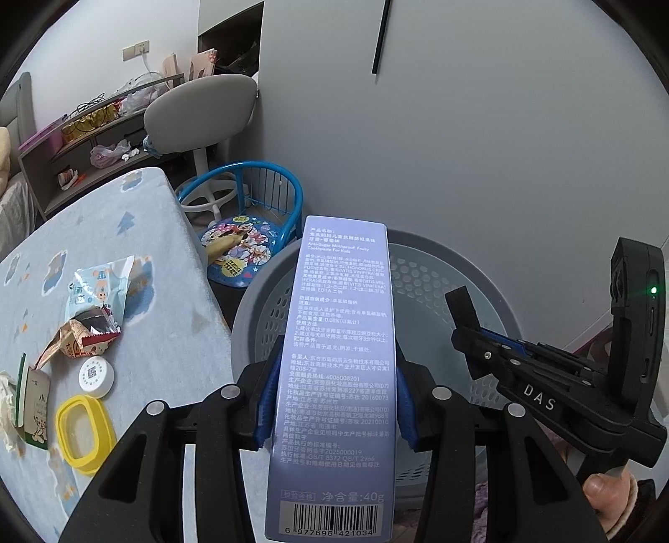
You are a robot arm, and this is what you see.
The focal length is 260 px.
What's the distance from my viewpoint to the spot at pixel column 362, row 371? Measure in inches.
About 4in.

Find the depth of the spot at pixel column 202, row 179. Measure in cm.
Somewhere near 60cm.

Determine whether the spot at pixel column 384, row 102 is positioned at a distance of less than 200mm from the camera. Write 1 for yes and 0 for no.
0

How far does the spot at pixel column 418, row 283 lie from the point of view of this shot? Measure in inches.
12in or so.

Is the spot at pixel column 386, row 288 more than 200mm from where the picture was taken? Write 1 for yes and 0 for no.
0

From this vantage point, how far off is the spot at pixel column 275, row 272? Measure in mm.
Close to 213mm.

